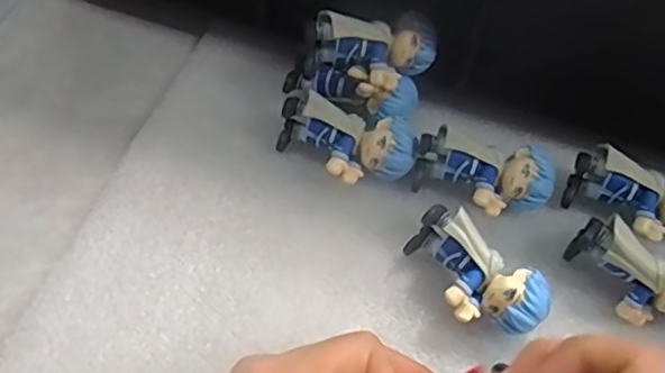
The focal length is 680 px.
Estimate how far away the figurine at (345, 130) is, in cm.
31.2
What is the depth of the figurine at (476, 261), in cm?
28.4
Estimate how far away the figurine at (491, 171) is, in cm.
31.0
